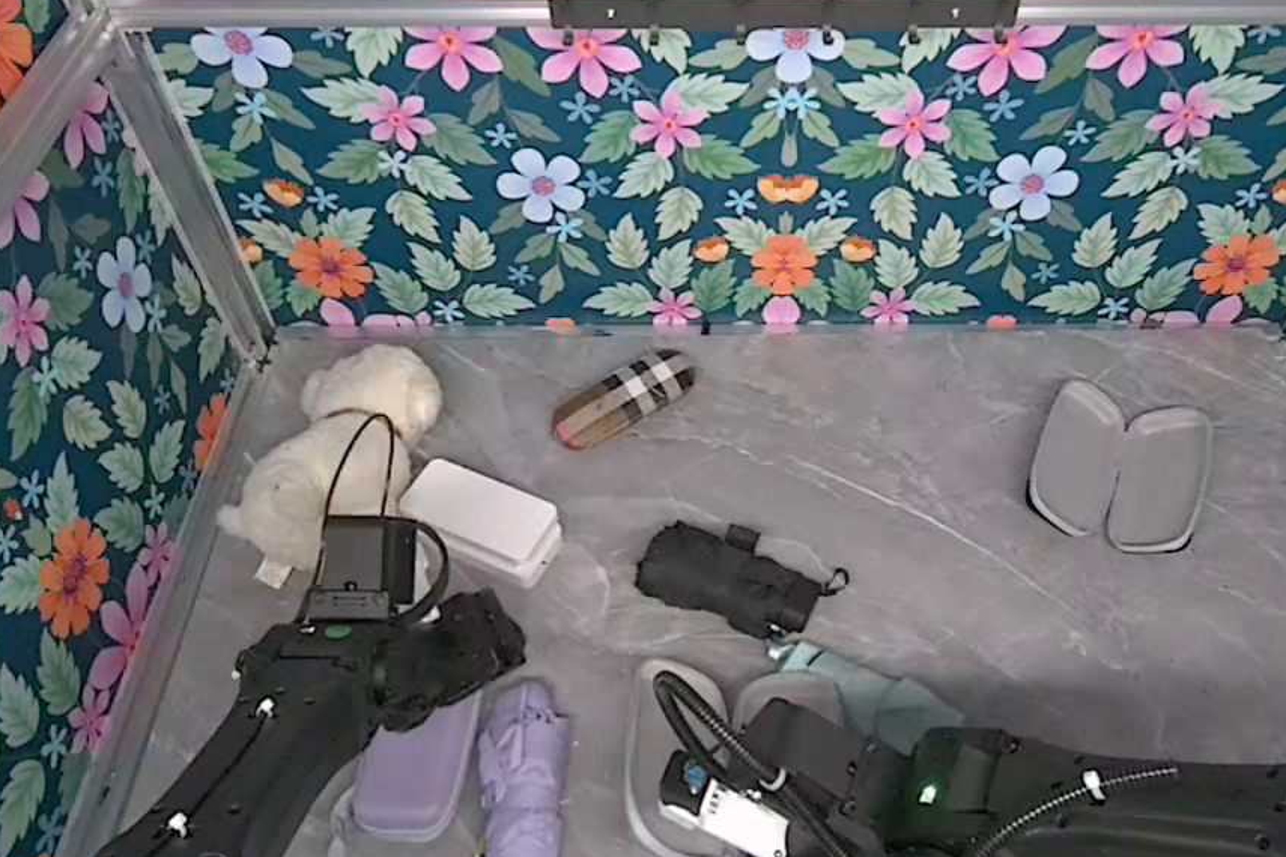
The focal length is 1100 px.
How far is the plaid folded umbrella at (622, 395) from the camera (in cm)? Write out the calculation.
Edges: (554, 437), (689, 353)
Physical size: about 16.6 cm
Apparent size = sqrt((689 - 554)^2 + (437 - 353)^2) = 159 px
Distance from the camera = focal length * physical size / apparent size = 1100 * 16.6 / 159 = 114.8 cm
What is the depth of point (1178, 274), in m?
1.21
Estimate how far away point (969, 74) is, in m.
1.03
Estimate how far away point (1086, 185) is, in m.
1.12
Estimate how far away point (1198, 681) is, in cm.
95.9
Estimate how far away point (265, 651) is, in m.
0.63
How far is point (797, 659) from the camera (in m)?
0.94
